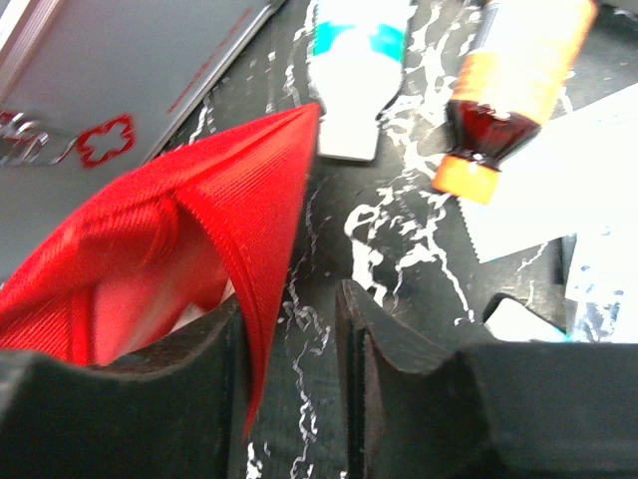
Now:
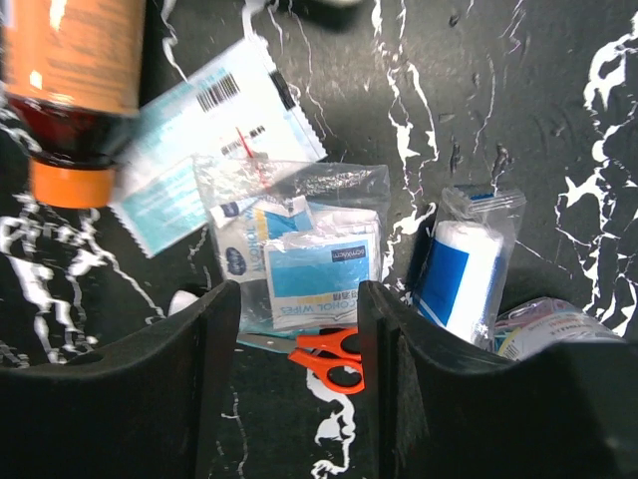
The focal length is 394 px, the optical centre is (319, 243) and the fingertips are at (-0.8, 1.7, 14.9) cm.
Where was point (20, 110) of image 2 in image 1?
[464, 112]
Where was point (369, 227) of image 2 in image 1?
out of view
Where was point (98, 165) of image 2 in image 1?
[496, 168]
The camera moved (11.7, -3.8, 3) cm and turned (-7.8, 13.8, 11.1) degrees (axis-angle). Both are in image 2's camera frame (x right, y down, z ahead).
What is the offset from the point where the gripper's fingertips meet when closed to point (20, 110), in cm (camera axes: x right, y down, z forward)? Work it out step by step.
In image 1: (464, 112)
Lens distortion: small
With the camera's turn undone = (464, 112) rotated by (7.8, -13.8, -11.1) degrees = (336, 41)
Parallax in x = 336 - 20 = 316 px
Pixels from centre = 336 - 319 = 17 px
Depth = (focal length * move right - pixels from centre * move ahead) / parallax = (394 * 11.7 - 17 * 3) / 316 = (4609.8 - 51) / 316 = 4558.8 / 316 = 14.4 cm
Right of the camera: about -11.1 cm
Down from the camera: about -4.9 cm
From the fingertips = (right, down, depth) - fingertips = (-11.1, -4.9, 14.4) - (-0.8, 1.7, 14.9) = (-10.3, -6.6, -0.5) cm
Between the fingers? no
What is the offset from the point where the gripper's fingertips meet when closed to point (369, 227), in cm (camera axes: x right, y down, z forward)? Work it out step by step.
In image 1: out of view, so can't triangulate
Depth: about 18.0 cm
Right of the camera = (x - centre x) * depth / focal length = (369 - 319) * 18.0 / 394 = 2.3 cm
Down from the camera = (y - centre y) * depth / focal length = (227 - 243) * 18.0 / 394 = -0.7 cm
From the fingertips = (right, down, depth) - fingertips = (2.3, -0.7, 18.0) - (-0.8, 1.7, 14.9) = (3.1, -2.4, 3.1) cm
Between the fingers? no
